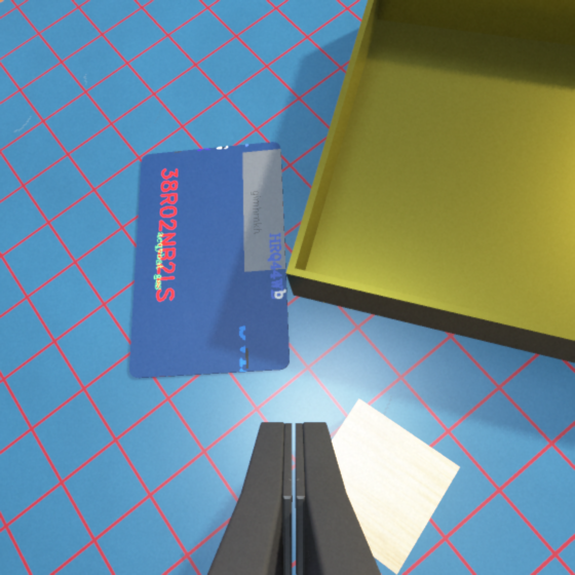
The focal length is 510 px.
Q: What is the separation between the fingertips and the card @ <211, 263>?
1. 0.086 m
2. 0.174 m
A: 1. 0.086 m
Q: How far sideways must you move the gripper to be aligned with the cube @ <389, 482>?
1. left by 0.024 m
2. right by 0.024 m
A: 2. right by 0.024 m
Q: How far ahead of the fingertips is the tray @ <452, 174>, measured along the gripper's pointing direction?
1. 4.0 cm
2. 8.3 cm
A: 2. 8.3 cm
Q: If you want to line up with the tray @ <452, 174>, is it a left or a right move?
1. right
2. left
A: 1. right
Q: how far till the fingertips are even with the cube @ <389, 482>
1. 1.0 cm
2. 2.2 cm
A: 1. 1.0 cm
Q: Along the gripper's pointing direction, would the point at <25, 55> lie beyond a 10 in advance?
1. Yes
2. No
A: 2. No
